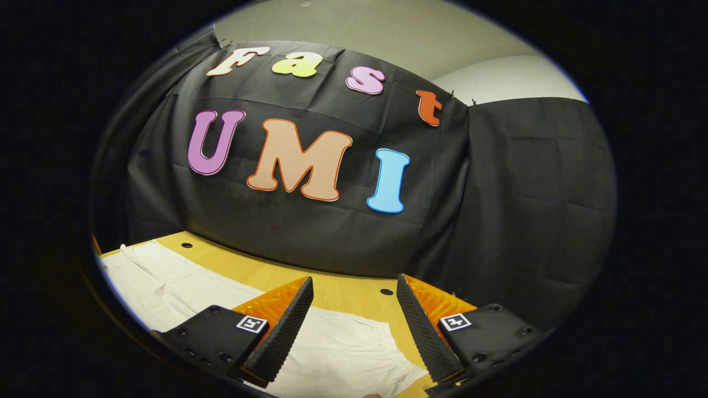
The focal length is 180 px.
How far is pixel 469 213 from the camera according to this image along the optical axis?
2.678 ft

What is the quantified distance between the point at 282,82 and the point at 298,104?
161mm

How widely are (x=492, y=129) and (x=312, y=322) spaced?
1295mm

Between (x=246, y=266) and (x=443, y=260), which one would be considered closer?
(x=246, y=266)

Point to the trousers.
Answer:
[343,354]

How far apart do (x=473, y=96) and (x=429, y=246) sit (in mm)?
1365

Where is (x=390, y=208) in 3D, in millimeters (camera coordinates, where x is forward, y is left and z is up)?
(717, -146, -24)

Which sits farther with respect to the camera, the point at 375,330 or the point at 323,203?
the point at 323,203

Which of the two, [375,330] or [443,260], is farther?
[443,260]

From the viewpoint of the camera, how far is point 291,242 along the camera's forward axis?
61.8 cm

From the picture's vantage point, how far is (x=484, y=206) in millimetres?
742

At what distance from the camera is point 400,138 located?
0.712m

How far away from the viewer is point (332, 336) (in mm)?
289

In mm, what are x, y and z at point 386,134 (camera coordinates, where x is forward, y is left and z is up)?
(683, -135, 329)

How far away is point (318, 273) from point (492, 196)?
3.082ft

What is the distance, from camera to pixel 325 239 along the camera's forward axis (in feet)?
2.120

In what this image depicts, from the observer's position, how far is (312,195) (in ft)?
2.001

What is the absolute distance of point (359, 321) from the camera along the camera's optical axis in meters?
0.372

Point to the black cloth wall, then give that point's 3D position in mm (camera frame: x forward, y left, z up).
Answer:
(332, 232), at (651, 85, -123)
